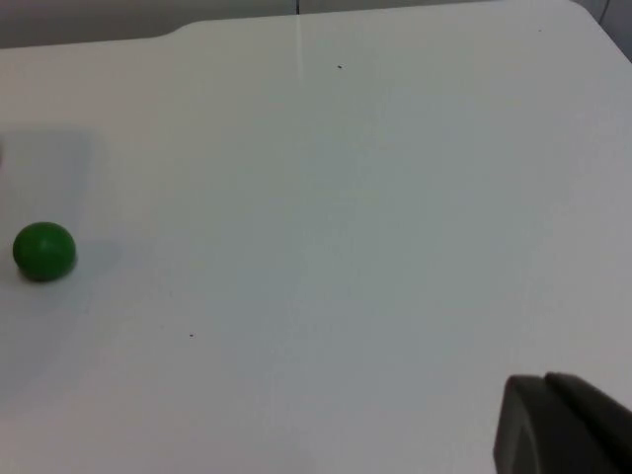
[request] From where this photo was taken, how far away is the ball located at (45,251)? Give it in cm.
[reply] ~46.6 cm.
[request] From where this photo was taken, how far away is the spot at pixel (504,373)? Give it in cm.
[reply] ~43.3 cm.
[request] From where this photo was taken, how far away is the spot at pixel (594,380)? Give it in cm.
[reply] ~42.9 cm.
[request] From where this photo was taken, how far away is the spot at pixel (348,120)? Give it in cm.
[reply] ~61.8 cm.
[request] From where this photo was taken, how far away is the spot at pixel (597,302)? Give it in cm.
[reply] ~47.3 cm.
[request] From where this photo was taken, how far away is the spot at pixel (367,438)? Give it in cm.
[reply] ~40.2 cm.
